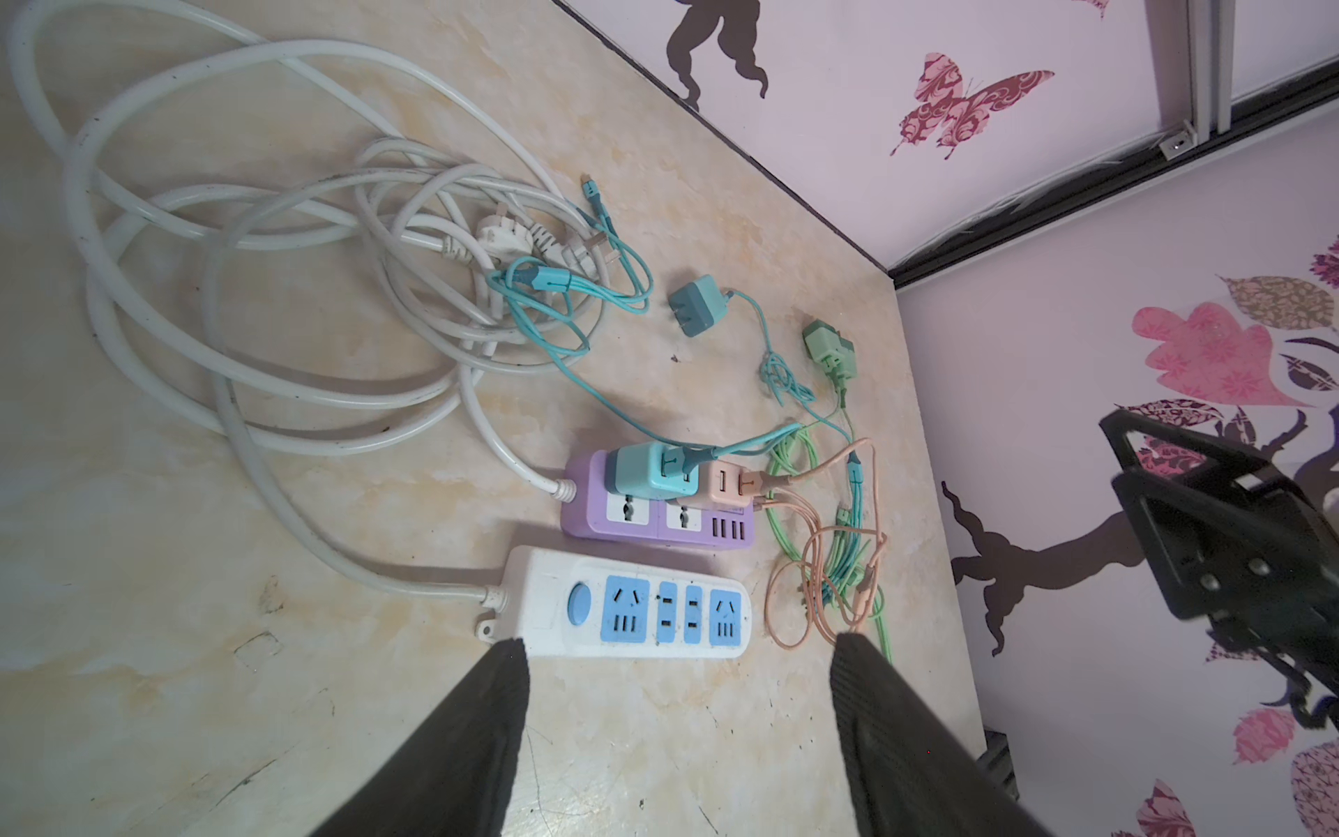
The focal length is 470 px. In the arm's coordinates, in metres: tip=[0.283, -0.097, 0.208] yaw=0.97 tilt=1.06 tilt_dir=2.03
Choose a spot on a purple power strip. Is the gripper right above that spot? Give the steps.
Purple power strip: at (602, 515)
Going straight down, the gripper lands at: (409, 637)
Offset right in the image ~ 0.088 m
Offset up in the image ~ 0.061 m
Image right, in the arm's axes = (cos(yaw), sin(yaw)) = (cos(0.97), sin(0.97)) = (0.565, 0.825)
Image up, in the arm's axes = (-sin(yaw), cos(yaw)) = (-0.825, 0.565)
Move = offset right * image right + offset up * image up = 0.088 * (0.565, 0.825) + 0.061 * (-0.825, 0.565) = (-0.001, 0.107) m
New position = tip + move = (0.283, -0.097) + (-0.001, 0.107) = (0.282, 0.010) m
Length of the move = sqrt((-0.001)**2 + 0.107**2) = 0.107 m
Lined up (within 0.02 m)? 0.107 >= 0.02, so no
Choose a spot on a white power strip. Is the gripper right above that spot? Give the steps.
White power strip: at (583, 605)
Going straight down, the gripper lands at: (409, 637)
Offset right in the image ~ 0.079 m
Offset up in the image ~ 0.013 m
Image right, in the arm's axes = (cos(yaw), sin(yaw)) = (cos(0.97), sin(0.97)) = (0.565, 0.825)
Image up, in the arm's axes = (-sin(yaw), cos(yaw)) = (-0.825, 0.565)
Move = offset right * image right + offset up * image up = 0.079 * (0.565, 0.825) + 0.013 * (-0.825, 0.565) = (0.034, 0.073) m
New position = tip + move = (0.283, -0.097) + (0.034, 0.073) = (0.317, -0.024) m
Length of the move = sqrt(0.034**2 + 0.073**2) = 0.081 m
Lined up (within 0.02 m)? 0.081 >= 0.02, so no
